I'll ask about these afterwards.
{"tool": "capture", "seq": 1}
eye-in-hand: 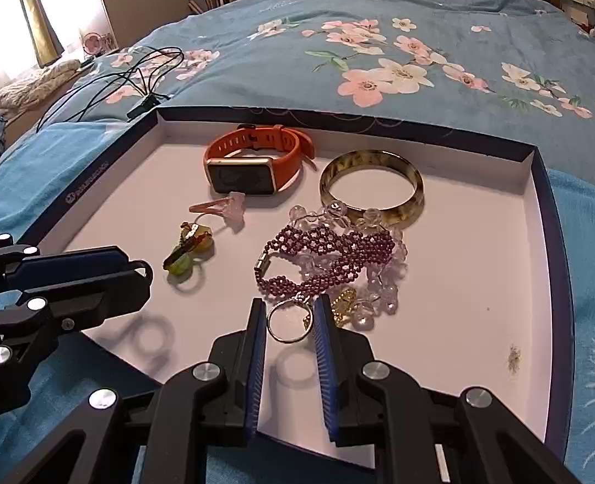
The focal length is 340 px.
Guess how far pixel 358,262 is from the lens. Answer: around 0.152 m
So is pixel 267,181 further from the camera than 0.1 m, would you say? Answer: yes
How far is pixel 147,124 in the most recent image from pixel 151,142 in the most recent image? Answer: around 0.017 m
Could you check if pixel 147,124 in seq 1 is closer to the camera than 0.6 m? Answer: yes
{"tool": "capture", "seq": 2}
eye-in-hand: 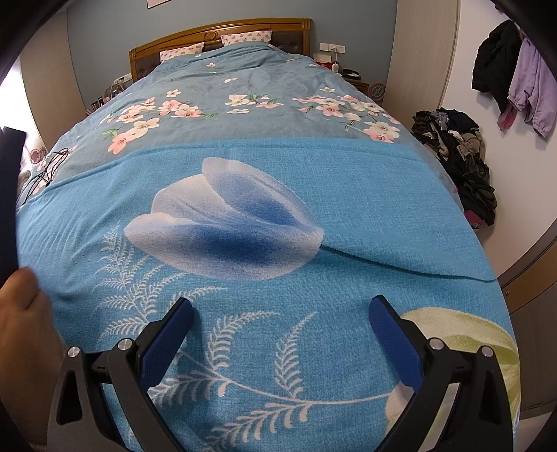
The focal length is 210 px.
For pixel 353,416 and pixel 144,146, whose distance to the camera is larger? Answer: pixel 144,146
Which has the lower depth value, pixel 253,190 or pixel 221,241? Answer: pixel 221,241
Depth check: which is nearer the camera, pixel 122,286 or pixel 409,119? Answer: pixel 122,286
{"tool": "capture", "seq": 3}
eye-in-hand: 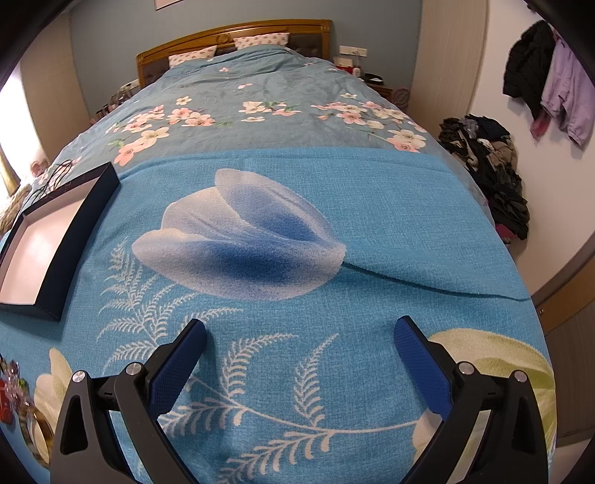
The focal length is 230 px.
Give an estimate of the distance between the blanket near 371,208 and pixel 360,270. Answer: around 0.062 m
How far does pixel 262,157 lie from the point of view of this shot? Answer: around 0.206 m
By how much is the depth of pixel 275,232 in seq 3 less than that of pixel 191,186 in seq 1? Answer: 0.079 m
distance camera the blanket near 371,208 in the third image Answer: around 0.163 m
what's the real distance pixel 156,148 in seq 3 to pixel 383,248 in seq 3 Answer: around 0.481 m
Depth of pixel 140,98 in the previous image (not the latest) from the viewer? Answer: around 0.574 m
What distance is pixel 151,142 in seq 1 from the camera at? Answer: around 0.264 m
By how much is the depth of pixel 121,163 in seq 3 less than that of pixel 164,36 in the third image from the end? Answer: 0.593 m
